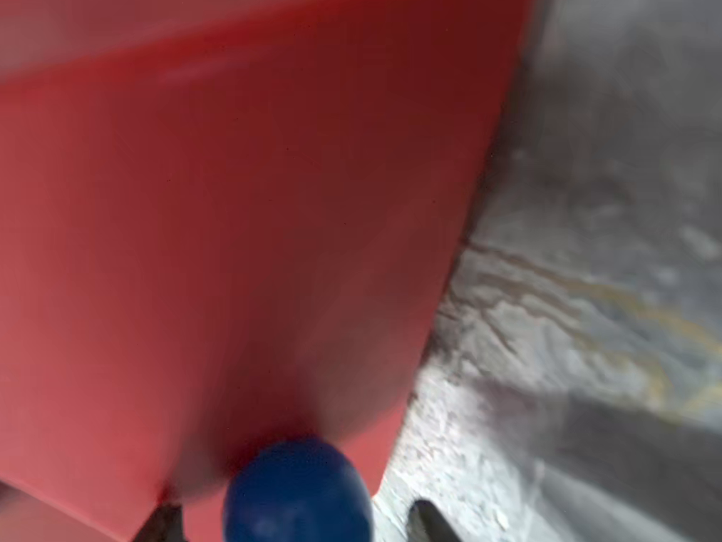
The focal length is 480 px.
Who is nearer to the camera, the point at (492,442) or the point at (539,349)? Tell me briefly.
The point at (539,349), it seems.
How do the point at (206,512) and the point at (160,524) compare, which is closer to the camera? Tell me briefly.
The point at (160,524) is the nearer one.
Tell me if the point at (581,430) is beyond 18 cm from the camera.
no
Give an estimate of the distance between the point at (581,430) and the point at (492,442). Roughly is fine. Tell me briefly.
Somewhere around 3 cm.
Please report the distance between the lens and the point at (559,530). Roughly is fine. Tell me briefly.
It's 9 cm away.
What's the range from the camera to the point at (234,443)? Roughly is fine. Tell me briefly.
It's 9 cm away.
